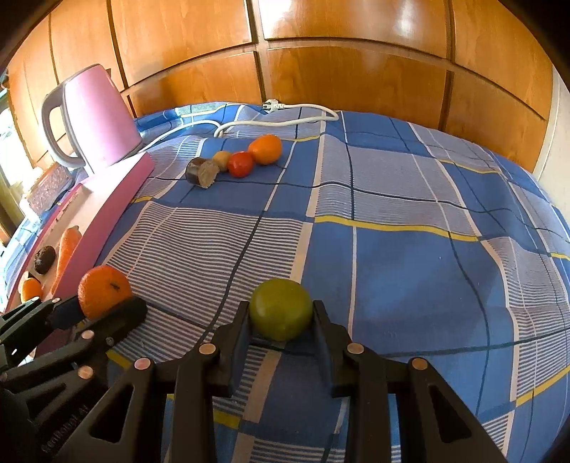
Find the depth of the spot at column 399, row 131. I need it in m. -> 0.287
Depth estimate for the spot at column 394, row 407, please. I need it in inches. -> 3.1
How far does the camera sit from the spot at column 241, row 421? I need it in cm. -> 8.2
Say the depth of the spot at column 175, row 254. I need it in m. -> 0.164
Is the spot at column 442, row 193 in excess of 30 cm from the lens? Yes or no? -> No
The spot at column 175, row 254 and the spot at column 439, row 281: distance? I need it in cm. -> 20.3
